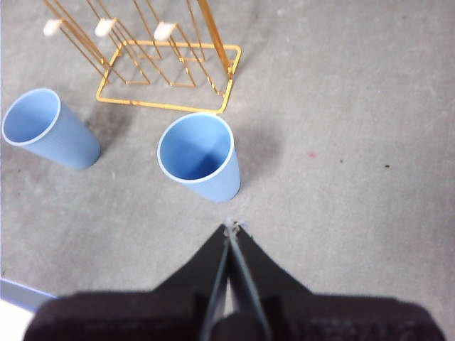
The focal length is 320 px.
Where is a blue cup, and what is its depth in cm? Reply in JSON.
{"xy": [40, 124], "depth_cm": 45.1}
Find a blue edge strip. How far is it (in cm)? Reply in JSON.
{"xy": [10, 289], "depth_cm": 43.0}
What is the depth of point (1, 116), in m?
0.568
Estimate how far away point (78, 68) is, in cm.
57.5
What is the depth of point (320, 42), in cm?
48.5
